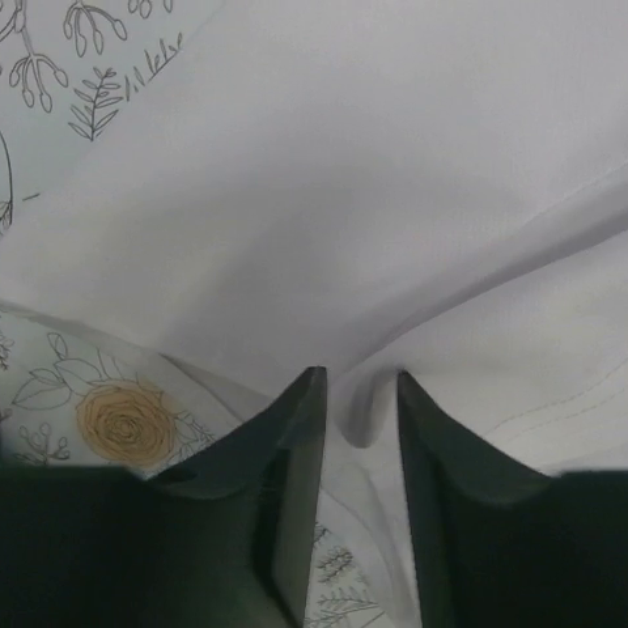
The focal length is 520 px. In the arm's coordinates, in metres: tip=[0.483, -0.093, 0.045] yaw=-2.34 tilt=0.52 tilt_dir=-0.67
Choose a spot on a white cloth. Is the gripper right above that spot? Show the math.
White cloth: pixel (513, 202)
Spot straight below the gripper: (363, 344)
Offset right in the picture ≈ 0.045 m
Offset up in the picture ≈ 0.048 m
Picture right, in the arm's axes = (cos(yaw), sin(yaw)) = (cos(-2.34), sin(-2.34)) = (-0.696, -0.718)
Picture up, in the arm's axes = (-sin(yaw), cos(yaw)) = (0.718, -0.696)
Move = offset right × picture right + offset up × picture up = 0.045 × (-0.696, -0.718) + 0.048 × (0.718, -0.696) = (0.003, -0.066) m
Target = tip + move = (0.483, -0.093) + (0.003, -0.066) = (0.486, -0.159) m
Length of the move = √(0.003² + (-0.066)²) = 0.066 m
Lined up (within 0.02 m)? 0.066 ≥ 0.02, so no
